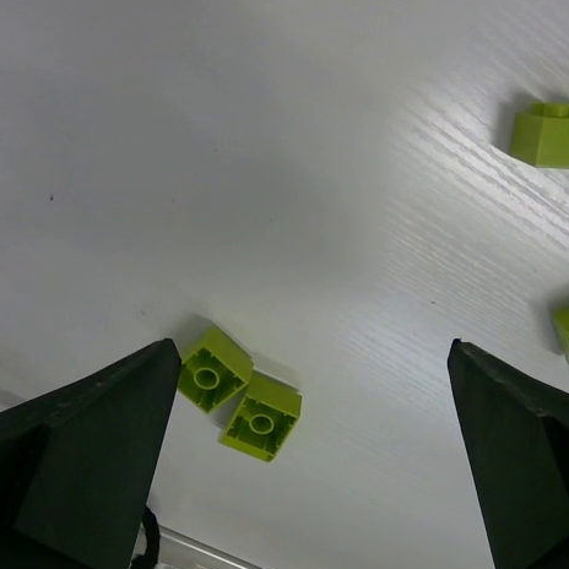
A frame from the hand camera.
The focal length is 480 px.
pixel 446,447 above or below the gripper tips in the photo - below
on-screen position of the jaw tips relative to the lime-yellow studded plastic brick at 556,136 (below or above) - below
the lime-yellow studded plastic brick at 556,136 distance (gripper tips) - 13 cm
